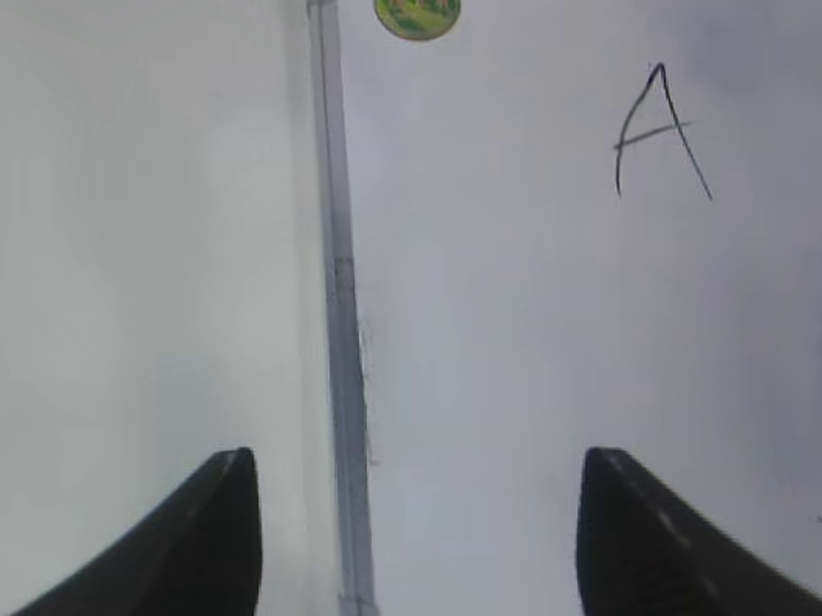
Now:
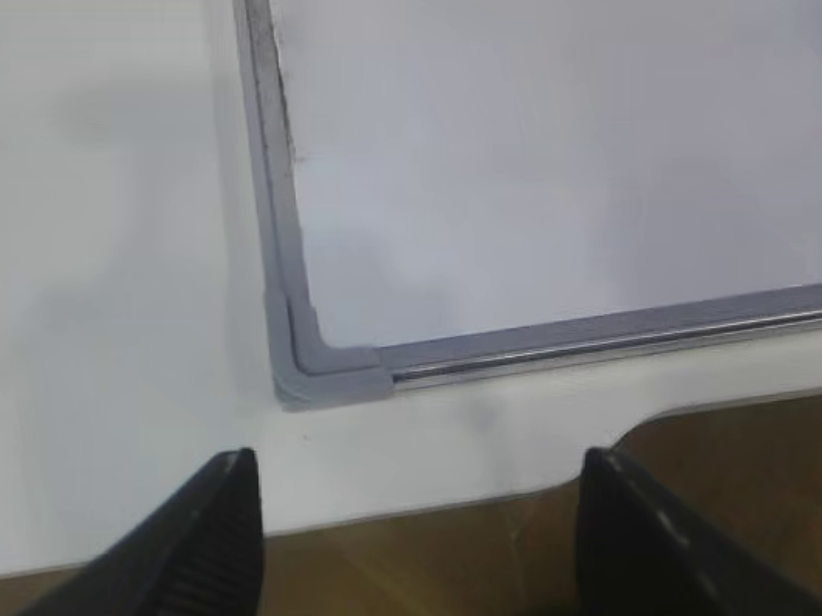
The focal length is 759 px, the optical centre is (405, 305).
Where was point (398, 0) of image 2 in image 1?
[465, 309]
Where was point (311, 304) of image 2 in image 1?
[377, 606]
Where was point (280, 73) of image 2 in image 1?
[362, 374]
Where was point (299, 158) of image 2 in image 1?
[373, 462]
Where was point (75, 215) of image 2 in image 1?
hidden
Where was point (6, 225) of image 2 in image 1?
[130, 503]
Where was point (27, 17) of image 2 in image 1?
[145, 290]
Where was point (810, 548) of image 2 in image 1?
hidden
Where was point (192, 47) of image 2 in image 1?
[287, 333]
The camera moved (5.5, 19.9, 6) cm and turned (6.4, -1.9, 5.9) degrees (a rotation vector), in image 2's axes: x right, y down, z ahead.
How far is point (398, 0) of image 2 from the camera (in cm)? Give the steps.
Same point in image 1: (465, 309)
Lens distortion: small
Corrected for the turn = (465, 309) rotated by (-6.4, 1.9, -5.9) degrees = (495, 387)
Shift in y = 387 − 0 = 387 px
Pixels from centre = 387 − 305 = 82 px
Depth = (focal length × move down − pixels from centre × move ahead) / shift = (759 × 19.9 − 82 × 6) / 387 = (15104.1 − 492) / 387 = 14612.1 / 387 = 37.8 cm
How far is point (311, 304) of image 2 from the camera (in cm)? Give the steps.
Same point in image 1: (377, 606)
Lens distortion: small
Corrected for the turn = (377, 606) rotated by (-6.4, 1.9, -5.9) degrees = (439, 709)
Shift in y = 709 − 304 = 405 px
Pixels from centre = 709 − 305 = 404 px
Depth = (focal length × move down − pixels from centre × move ahead) / shift = (759 × 19.9 − 404 × 6) / 405 = (15104.1 − 2424) / 405 = 12680.1 / 405 = 31.3 cm
